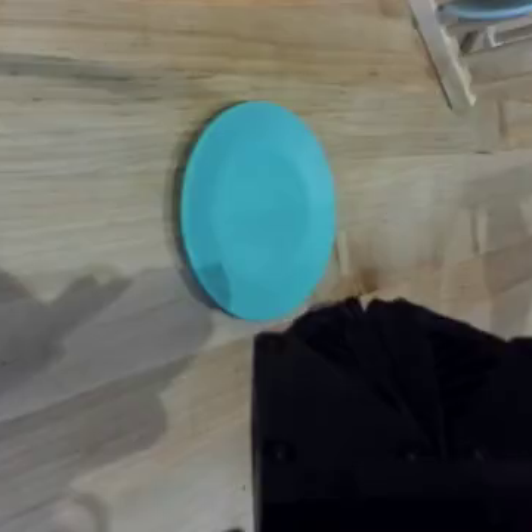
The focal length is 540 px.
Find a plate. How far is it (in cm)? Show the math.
Location: (259, 210)
Edge pixels: (254, 101), (254, 321)
Span in pixels = 321 - 101 = 220 px
Actual span ≈ 11.5 cm
Distance = focal length * actual span / span in pixels = 540 * 11.5 / 220 = 28.2 cm
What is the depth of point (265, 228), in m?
0.292
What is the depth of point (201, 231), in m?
0.261
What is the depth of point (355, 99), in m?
0.348
